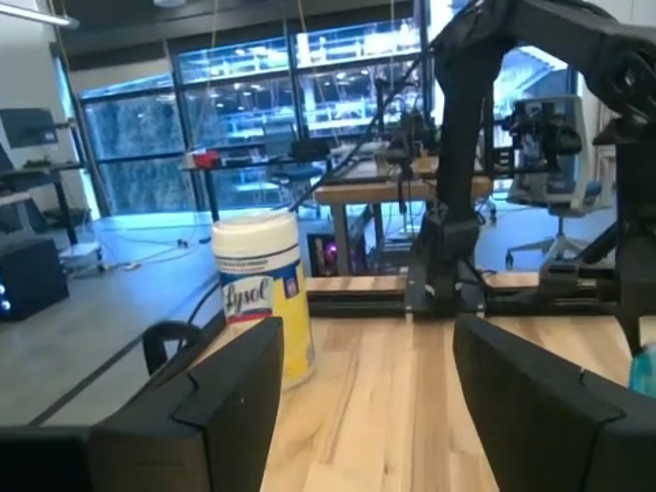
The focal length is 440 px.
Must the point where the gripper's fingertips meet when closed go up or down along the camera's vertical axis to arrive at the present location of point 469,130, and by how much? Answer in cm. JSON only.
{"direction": "up", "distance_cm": 17.2}

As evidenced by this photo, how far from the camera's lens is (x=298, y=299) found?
1.764 feet

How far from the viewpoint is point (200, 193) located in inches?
196.24

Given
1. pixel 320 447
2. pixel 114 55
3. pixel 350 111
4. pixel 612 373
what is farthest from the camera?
pixel 114 55

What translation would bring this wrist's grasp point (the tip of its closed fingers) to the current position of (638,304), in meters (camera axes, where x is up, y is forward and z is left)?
(-0.025, 0.228, -0.230)

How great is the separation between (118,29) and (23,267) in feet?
9.595

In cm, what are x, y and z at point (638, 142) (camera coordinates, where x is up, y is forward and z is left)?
(7.9, 33.4, -23.8)

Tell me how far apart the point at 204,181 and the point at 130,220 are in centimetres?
114.1

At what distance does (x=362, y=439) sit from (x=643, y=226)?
1.060 feet

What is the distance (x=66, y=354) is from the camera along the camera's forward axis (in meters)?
2.625

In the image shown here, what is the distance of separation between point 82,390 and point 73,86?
13.674 ft

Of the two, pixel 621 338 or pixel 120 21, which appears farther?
pixel 120 21

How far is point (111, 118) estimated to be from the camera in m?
5.063

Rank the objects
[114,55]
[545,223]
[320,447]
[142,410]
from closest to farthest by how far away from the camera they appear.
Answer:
1. [142,410]
2. [320,447]
3. [545,223]
4. [114,55]

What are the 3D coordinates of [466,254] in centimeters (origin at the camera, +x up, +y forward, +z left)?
(-1.4, 67.6, -21.3)

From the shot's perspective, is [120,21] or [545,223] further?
[120,21]

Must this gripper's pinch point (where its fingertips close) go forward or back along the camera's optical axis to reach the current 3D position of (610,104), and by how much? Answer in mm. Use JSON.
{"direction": "forward", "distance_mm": 235}

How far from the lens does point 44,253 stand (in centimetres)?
338.5

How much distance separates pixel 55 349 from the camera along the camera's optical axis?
2722mm

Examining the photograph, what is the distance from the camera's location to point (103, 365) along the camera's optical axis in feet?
8.011

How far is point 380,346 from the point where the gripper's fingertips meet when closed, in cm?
54.3

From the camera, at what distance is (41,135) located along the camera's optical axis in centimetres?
397.6

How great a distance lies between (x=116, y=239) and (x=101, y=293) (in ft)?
4.950

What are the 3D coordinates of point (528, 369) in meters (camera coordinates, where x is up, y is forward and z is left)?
(-0.021, 0.075, -0.034)

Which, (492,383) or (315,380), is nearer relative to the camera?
(492,383)

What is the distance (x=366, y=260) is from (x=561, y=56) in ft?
7.744

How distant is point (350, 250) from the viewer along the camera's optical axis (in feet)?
7.286
